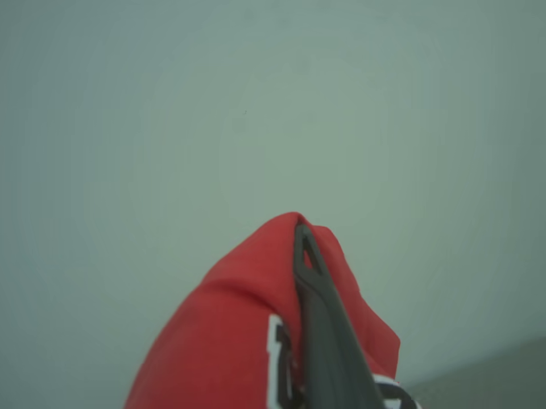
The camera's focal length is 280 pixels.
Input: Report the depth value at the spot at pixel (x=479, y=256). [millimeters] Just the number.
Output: 524
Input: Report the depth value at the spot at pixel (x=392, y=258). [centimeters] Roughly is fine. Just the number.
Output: 47
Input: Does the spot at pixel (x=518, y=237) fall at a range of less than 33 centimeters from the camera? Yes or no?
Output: no
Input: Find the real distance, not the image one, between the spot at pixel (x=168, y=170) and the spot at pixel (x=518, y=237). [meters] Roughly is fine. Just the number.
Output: 0.75
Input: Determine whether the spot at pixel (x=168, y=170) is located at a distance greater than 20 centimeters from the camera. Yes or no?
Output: yes
